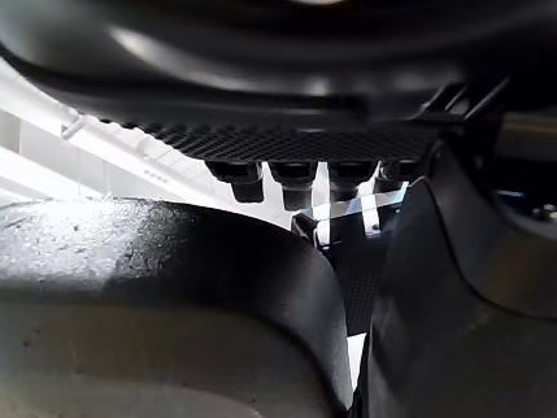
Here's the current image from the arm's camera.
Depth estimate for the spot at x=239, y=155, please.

about 0.095m

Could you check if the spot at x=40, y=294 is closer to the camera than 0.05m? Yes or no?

no

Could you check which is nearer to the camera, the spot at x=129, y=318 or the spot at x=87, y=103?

the spot at x=87, y=103

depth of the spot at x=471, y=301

about 0.059m

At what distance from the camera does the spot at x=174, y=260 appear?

about 0.111m

